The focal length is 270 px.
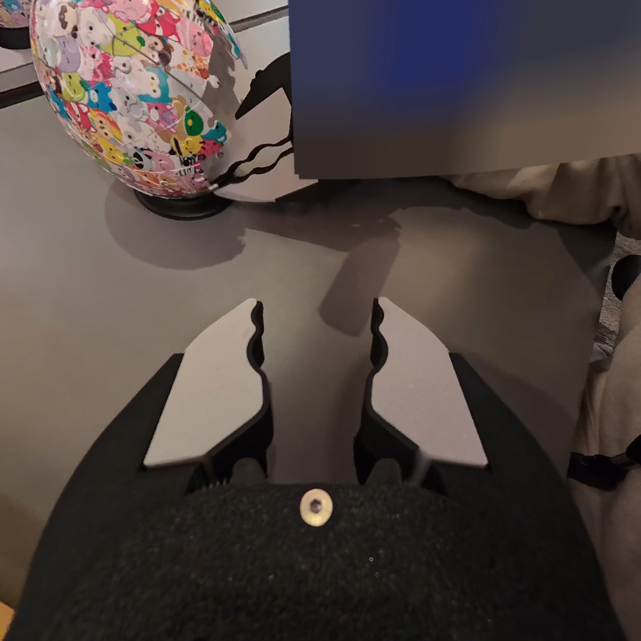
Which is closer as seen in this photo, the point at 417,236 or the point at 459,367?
the point at 459,367

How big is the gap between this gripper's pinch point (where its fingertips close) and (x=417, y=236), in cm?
18.5

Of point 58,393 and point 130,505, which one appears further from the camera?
point 58,393

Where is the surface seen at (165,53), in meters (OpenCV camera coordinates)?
(-0.081, -0.139, 0.140)

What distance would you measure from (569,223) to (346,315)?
32.2 cm

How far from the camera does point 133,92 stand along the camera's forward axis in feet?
0.470

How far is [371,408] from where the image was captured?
0.072 metres

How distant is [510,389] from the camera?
0.223 metres

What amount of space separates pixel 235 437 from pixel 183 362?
0.117ft

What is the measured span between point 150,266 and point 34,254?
0.080m

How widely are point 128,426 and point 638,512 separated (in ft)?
0.993

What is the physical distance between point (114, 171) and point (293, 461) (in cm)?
22.5

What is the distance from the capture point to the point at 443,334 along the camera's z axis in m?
0.234

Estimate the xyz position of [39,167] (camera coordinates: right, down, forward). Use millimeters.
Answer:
(-243, -133, 233)

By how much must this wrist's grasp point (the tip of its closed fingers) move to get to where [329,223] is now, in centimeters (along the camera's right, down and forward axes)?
(1.0, -8.5, 12.1)

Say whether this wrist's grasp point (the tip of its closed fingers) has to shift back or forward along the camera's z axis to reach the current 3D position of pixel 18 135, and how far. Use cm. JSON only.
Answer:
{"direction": "forward", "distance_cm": 9.9}

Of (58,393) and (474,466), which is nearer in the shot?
(474,466)

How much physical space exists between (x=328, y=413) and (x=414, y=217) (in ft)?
0.733

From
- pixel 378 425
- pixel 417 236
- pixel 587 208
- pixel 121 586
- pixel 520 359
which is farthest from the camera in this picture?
pixel 587 208

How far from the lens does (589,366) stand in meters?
0.248

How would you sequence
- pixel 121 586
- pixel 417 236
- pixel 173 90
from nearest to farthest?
pixel 121 586, pixel 173 90, pixel 417 236

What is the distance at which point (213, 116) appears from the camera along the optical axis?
0.165m

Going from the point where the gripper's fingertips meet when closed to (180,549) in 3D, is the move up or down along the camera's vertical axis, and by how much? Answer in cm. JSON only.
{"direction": "down", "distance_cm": 4.7}

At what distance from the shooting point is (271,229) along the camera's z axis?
9.81 inches

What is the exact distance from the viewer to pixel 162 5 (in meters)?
0.135

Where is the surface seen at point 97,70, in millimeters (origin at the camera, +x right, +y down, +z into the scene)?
(-113, -127, 137)

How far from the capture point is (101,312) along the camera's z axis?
192mm
